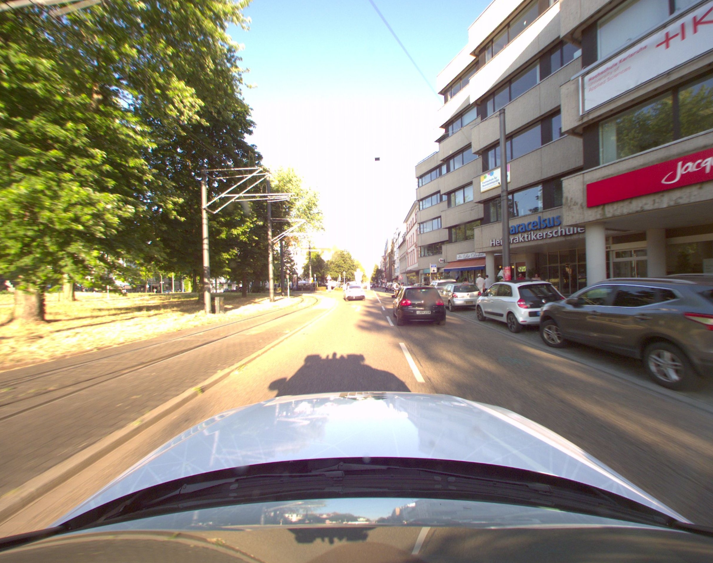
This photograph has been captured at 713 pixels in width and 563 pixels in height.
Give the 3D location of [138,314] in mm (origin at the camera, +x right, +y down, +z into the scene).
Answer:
(-9769, 1480, 12964)

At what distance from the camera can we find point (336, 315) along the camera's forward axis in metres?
14.5

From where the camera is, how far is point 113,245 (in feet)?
32.0

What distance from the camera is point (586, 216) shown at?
36.8 ft

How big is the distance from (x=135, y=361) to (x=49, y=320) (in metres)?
7.06

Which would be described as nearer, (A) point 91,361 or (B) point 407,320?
(A) point 91,361

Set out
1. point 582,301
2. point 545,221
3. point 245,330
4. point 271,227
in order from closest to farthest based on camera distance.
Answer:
point 582,301 → point 245,330 → point 545,221 → point 271,227

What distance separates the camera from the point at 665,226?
509 inches

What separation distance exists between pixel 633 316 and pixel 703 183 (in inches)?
306

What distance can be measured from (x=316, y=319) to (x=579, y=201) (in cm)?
1190

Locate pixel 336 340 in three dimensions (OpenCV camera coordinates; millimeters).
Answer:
(-555, 1608, 7967)

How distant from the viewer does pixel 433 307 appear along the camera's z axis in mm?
9661

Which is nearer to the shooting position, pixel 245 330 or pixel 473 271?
pixel 245 330

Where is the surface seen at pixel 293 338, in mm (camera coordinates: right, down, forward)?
(-1813, 1644, 8317)

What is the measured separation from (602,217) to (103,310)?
22828 millimetres

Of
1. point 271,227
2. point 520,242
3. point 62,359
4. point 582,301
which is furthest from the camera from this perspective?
point 271,227

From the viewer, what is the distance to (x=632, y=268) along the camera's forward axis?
16.2 metres

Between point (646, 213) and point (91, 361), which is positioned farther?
point (646, 213)

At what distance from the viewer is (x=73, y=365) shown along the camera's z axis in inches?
230

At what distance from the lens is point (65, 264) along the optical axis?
371 inches

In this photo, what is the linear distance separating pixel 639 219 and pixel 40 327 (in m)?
21.3

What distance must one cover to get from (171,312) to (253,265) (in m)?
12.1

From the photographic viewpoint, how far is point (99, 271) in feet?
30.9
